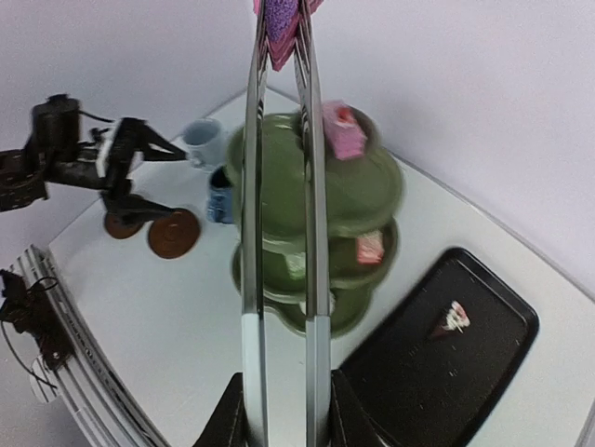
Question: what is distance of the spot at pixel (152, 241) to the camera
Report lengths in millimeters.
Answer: About 589 mm.

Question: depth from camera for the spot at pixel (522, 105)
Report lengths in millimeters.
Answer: About 396 mm.

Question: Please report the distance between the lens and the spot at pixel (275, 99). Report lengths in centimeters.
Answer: About 80.8 cm.

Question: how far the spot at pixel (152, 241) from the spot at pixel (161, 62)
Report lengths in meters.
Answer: About 0.390 m.

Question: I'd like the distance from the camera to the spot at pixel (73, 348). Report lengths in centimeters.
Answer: About 46.9 cm.

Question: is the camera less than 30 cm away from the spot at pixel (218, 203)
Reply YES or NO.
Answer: NO.

